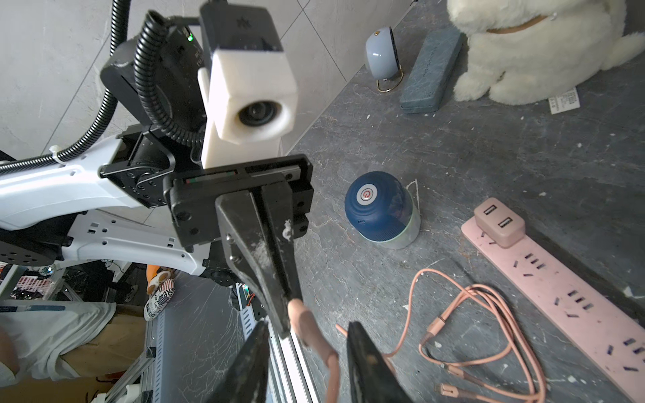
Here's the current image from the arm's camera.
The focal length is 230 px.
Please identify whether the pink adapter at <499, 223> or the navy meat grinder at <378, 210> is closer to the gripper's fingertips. navy meat grinder
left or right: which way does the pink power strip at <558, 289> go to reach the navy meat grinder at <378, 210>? left
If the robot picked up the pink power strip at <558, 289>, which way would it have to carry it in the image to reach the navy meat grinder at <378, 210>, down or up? up
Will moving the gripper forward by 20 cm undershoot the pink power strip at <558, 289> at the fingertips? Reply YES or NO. NO
